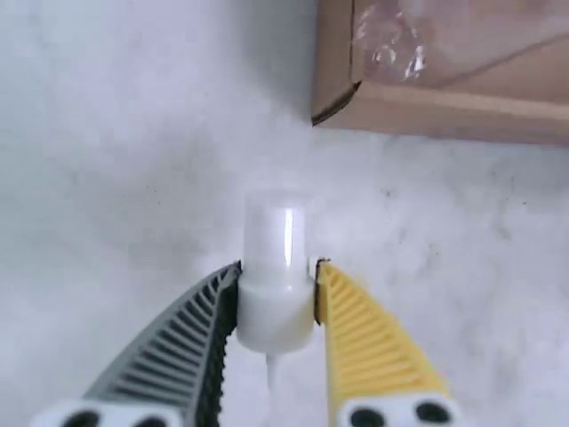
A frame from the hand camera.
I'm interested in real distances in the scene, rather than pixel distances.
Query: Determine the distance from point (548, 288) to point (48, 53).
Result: 245 mm
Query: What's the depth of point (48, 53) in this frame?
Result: 164 mm
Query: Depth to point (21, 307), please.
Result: 162 mm
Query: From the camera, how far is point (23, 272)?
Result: 162 mm
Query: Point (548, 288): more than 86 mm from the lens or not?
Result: yes
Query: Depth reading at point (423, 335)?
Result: 184 mm
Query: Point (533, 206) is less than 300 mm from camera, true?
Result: yes
